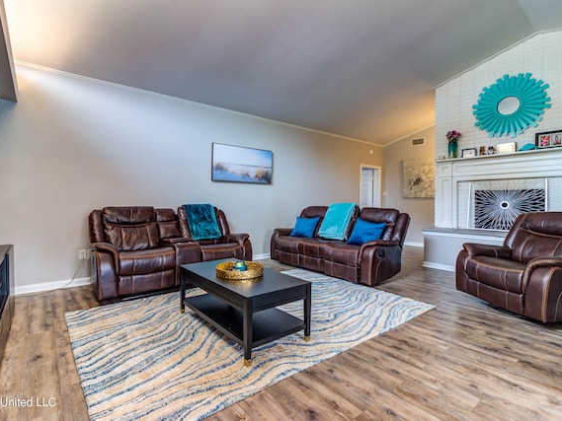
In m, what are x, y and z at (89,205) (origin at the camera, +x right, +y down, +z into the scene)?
(-2.32, -0.06, 3.68)

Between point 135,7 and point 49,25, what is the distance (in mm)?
814

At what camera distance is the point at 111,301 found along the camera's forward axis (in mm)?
3016

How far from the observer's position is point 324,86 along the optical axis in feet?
14.3

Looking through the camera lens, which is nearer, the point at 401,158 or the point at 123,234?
the point at 123,234

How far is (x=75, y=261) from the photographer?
359 cm

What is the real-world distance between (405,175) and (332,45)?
436 centimetres

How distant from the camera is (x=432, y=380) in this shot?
1.68 meters

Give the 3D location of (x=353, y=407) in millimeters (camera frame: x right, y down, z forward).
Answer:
(355, 969, 1460)

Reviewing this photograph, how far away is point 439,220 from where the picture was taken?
16.1 feet

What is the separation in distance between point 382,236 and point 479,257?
1.10 meters

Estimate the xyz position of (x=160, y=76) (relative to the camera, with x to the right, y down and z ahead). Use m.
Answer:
(-1.47, -1.65, 3.70)

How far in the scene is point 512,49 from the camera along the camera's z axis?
4.16 m

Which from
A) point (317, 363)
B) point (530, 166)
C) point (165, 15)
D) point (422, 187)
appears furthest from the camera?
point (422, 187)

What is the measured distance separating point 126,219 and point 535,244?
4488mm

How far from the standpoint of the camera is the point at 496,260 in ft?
9.29

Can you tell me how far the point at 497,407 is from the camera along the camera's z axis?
146 cm

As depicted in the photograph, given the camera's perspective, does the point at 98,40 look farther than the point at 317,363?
Yes

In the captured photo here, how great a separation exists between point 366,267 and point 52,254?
3.59 metres

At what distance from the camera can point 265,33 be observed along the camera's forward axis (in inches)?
123

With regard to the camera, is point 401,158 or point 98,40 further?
point 401,158

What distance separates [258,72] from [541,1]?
328 centimetres

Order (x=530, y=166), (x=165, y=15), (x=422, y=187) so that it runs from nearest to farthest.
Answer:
(x=165, y=15)
(x=530, y=166)
(x=422, y=187)
